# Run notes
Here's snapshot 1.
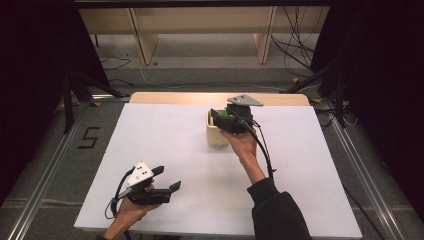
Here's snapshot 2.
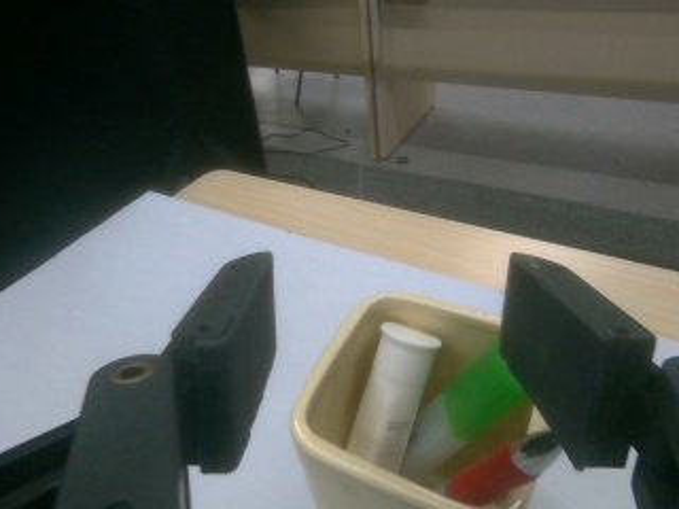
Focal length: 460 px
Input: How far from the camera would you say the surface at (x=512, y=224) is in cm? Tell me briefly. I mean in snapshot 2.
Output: Roughly 153.7 cm.
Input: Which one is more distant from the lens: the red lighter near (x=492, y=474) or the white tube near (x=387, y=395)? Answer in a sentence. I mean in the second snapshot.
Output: The white tube is further away.
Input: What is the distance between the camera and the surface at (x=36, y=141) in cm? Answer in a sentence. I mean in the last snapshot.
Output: The camera is 54.0 cm from the surface at (x=36, y=141).
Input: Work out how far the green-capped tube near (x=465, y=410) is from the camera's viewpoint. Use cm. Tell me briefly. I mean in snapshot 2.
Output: Close to 18.1 cm.
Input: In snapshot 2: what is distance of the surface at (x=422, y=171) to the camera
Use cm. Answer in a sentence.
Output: The depth is 185.2 cm.
